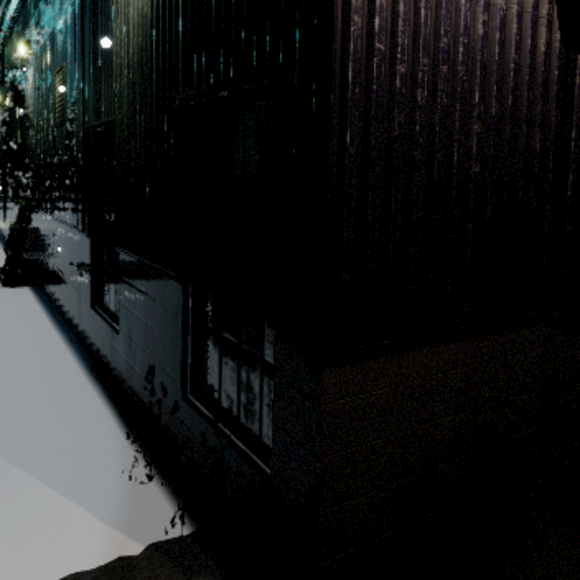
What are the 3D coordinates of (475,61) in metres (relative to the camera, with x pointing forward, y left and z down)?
(3.03, -1.13, -1.40)

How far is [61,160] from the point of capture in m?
8.95

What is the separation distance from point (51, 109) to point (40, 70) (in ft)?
5.80

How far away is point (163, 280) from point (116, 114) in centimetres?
236

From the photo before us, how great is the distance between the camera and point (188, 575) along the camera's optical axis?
11.8 feet

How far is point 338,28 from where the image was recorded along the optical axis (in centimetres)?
247

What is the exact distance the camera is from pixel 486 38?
305 cm

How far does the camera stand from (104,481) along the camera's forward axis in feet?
15.5

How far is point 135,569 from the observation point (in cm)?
371

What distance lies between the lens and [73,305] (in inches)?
341

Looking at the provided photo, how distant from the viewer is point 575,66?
342cm

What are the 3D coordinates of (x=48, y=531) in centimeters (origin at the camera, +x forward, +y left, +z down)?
(410, 174, 169)

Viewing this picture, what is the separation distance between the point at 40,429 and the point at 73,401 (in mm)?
705

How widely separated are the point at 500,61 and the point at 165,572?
3882 mm

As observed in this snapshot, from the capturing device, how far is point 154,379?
17.4 ft

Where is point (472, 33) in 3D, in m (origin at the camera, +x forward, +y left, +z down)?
(2.97, -1.09, -1.56)
